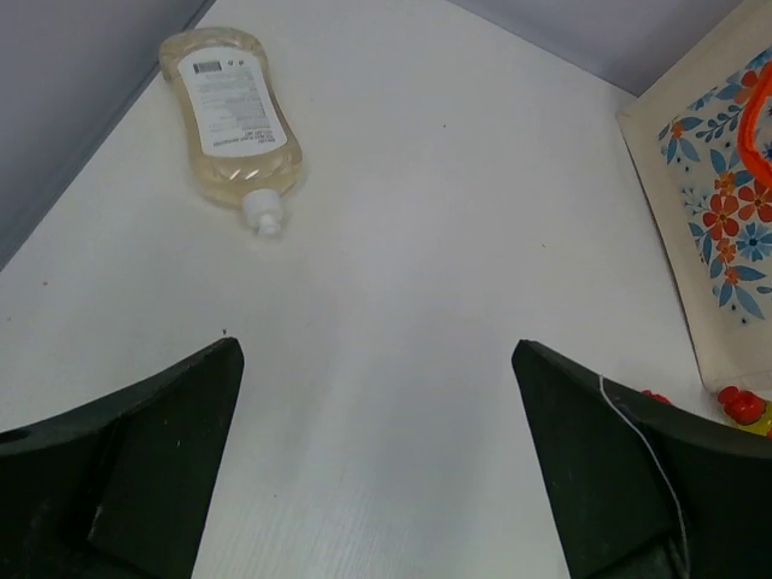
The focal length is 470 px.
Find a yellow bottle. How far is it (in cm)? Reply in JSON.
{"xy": [245, 153], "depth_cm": 37.5}
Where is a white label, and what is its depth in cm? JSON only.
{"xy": [237, 120], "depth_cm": 38.5}
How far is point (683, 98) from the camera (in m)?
0.50
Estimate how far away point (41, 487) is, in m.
0.07
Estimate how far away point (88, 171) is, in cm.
38.9
